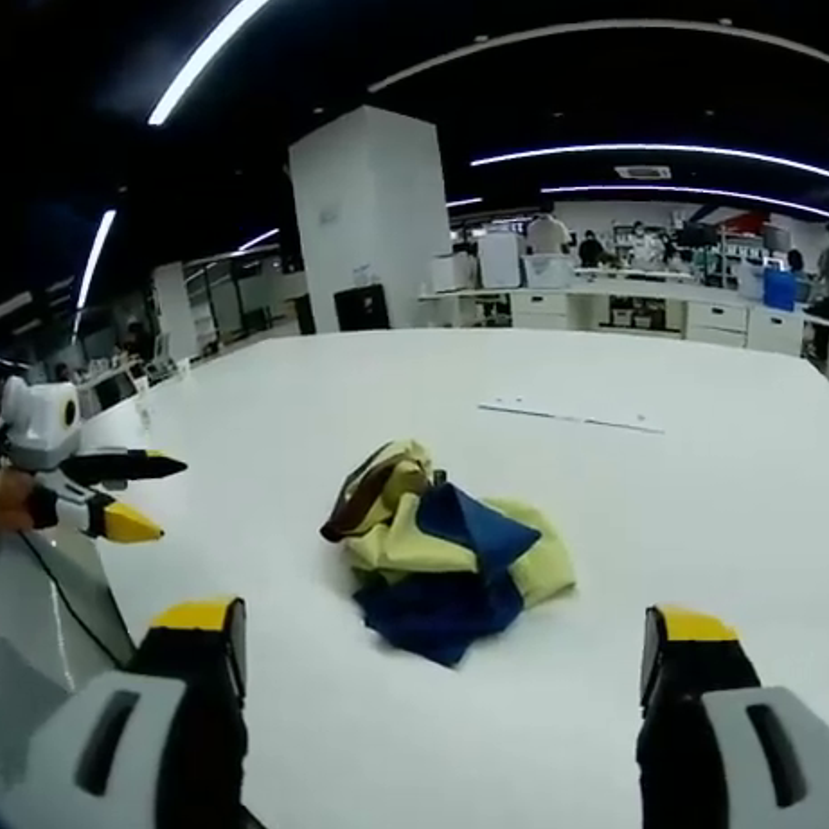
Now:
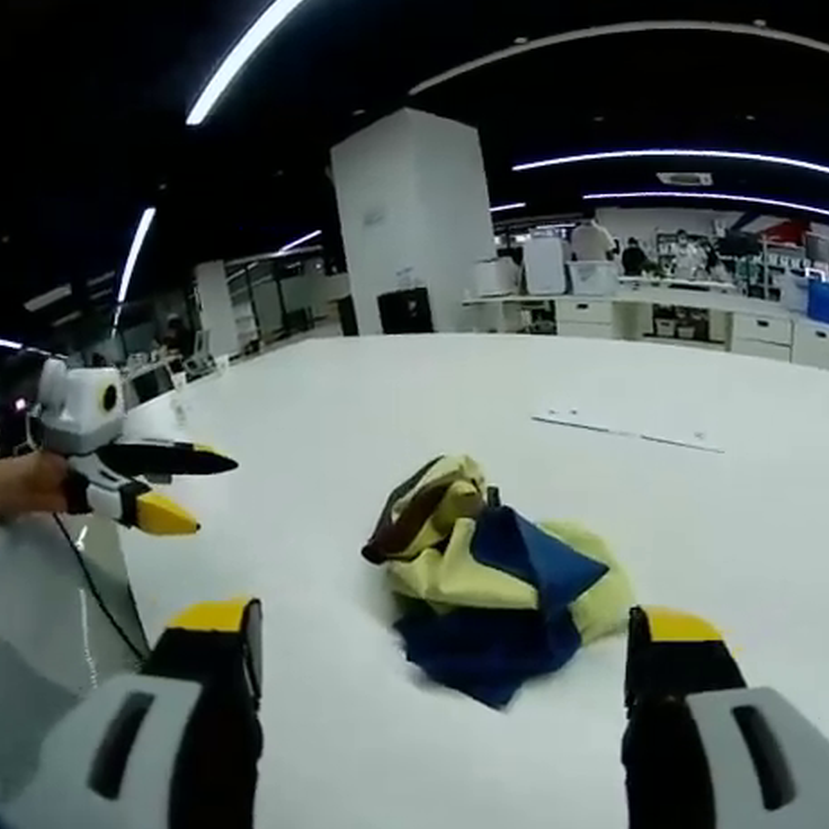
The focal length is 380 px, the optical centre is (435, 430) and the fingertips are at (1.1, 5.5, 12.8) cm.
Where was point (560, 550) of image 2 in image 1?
[498, 520]
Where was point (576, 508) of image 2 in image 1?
[519, 487]
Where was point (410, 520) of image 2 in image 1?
[361, 500]
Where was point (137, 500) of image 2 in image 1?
[104, 511]
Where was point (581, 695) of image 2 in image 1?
[526, 653]
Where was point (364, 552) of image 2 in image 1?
[322, 532]
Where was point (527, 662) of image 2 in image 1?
[473, 623]
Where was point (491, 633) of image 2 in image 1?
[437, 597]
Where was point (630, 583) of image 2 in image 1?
[567, 550]
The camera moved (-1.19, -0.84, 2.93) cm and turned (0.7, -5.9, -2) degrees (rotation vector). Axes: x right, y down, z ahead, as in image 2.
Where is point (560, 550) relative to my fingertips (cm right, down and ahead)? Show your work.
Match in image 1: (498, 520)
Lens distortion: too large to triangulate
Depth by eye ~ 22.0 cm
Right of the camera ~ 7.8 cm
Down from the camera ~ 7.5 cm
Offset = (right, down, depth) - fingertips = (7.8, 7.5, 22.0) - (1.1, 5.5, 12.8) = (6.7, 2.0, 9.2) cm
Between the fingers? no
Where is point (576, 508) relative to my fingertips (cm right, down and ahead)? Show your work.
Match in image 1: (519, 487)
Lens distortion: too large to triangulate
Depth by eye ~ 35.4 cm
Right of the camera ~ 14.0 cm
Down from the camera ~ 7.7 cm
Offset = (right, down, depth) - fingertips = (14.0, 7.7, 35.4) - (1.1, 5.5, 12.8) = (12.9, 2.2, 22.6) cm
Between the fingers? no
